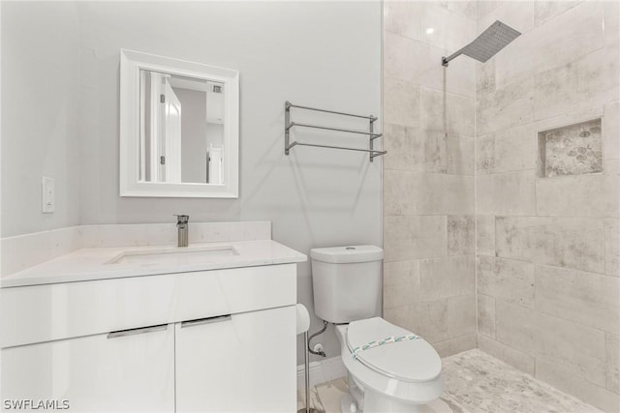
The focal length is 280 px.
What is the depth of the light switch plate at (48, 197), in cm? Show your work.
Opposite edges: (48, 177), (48, 213)
True size ≈ 12.3 cm
Size in pixels = 213 - 177 = 36 px
Distance from the camera = focal length * true size / size in pixels = 280 * 12.3 / 36 = 95.7 cm
